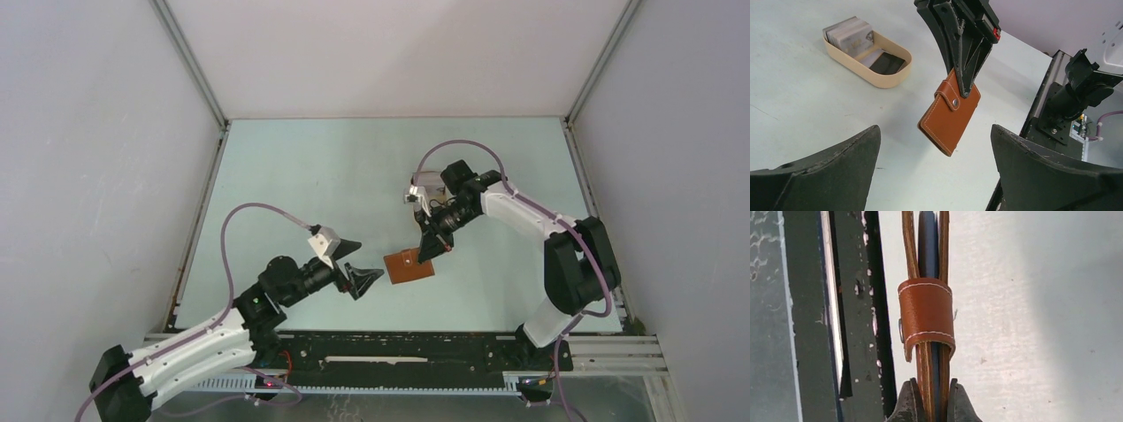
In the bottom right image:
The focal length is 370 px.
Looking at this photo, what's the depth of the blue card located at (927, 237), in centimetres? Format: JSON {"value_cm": 13.4}
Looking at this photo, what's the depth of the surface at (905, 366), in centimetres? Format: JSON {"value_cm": 30.9}
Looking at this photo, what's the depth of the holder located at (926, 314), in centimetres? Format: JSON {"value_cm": 11.8}
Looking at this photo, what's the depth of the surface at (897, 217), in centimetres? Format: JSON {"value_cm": 31.6}
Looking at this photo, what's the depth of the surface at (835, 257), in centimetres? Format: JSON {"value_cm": 36.1}
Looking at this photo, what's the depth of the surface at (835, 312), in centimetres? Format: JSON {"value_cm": 35.8}
